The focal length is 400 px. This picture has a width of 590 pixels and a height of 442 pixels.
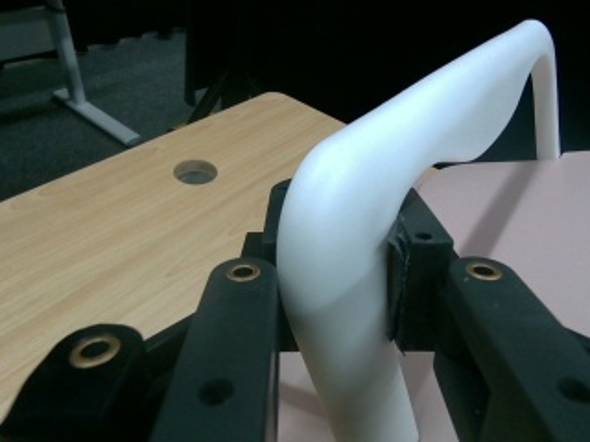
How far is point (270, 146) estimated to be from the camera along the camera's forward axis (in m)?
0.541

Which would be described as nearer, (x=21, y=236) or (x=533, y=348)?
(x=533, y=348)

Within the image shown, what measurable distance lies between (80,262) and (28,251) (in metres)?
0.047

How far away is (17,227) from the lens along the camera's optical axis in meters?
0.381

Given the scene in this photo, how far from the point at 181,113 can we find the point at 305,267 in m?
1.897

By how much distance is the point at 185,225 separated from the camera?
41.0 cm

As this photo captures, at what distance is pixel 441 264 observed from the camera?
0.080 m

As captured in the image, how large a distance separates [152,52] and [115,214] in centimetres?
219.4

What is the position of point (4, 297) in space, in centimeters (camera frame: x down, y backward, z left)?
(6.1, -32.6, 23.1)

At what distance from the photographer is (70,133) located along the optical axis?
5.327ft

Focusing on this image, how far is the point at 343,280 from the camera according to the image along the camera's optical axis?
0.081m

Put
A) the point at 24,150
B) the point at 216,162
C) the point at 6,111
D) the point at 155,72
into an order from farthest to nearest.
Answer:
1. the point at 155,72
2. the point at 6,111
3. the point at 24,150
4. the point at 216,162

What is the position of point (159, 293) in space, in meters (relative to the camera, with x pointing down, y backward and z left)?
(0.062, -0.347, 0.116)

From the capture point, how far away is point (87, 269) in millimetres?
356

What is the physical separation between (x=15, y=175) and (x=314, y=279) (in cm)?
164.2

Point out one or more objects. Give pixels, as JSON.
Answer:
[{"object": "white handle", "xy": [354, 277]}]

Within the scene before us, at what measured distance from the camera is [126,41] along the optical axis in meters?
2.350

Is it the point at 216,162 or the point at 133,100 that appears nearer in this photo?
the point at 216,162
